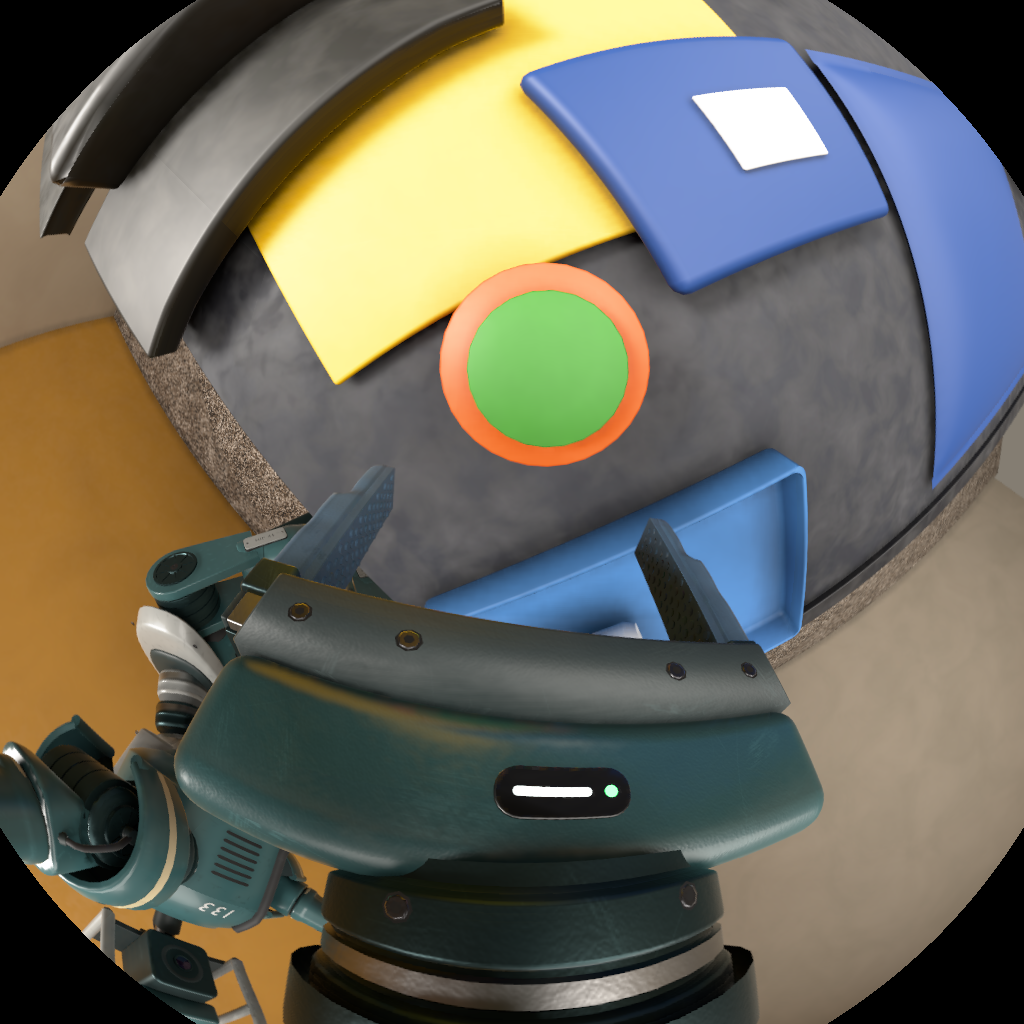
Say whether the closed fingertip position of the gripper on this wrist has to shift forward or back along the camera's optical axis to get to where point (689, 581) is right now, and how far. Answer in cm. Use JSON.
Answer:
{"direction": "back", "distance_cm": 3.9}

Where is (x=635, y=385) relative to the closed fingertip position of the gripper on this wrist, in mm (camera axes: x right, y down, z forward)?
(51, -57, -2)

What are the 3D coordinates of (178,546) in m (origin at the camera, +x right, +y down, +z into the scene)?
(-1.120, 0.116, 0.849)

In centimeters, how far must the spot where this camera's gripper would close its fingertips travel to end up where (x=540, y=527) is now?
13.3

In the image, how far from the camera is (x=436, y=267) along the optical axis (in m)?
0.180

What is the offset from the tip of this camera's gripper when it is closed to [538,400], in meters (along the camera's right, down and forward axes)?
(0.007, -0.046, -0.008)

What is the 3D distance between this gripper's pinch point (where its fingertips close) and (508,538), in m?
0.138

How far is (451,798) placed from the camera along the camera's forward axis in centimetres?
3.5

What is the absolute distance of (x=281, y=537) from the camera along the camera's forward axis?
0.503 meters

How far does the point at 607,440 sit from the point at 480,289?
9.0 centimetres

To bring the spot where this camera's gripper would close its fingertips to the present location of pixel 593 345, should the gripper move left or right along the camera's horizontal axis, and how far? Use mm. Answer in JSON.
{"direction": "right", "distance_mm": 28}

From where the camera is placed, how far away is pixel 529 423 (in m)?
0.150

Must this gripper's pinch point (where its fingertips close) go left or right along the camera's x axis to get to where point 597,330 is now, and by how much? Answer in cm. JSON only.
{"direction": "right", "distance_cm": 3.0}

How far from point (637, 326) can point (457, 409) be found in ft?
0.294

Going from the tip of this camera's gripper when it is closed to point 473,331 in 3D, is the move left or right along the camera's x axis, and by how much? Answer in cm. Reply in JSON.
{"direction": "left", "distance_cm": 2.1}

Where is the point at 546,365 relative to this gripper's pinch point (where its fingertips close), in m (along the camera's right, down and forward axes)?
(0.009, -0.059, -0.016)

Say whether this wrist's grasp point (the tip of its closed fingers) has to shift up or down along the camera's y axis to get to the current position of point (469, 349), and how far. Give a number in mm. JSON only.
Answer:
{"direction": "up", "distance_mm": 66}

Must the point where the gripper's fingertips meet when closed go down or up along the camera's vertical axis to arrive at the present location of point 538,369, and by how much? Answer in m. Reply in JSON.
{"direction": "up", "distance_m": 0.058}

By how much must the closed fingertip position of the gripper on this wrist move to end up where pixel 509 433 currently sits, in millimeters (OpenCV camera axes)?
(-5, -34, 0)

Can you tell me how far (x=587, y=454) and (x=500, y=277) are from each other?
91 mm
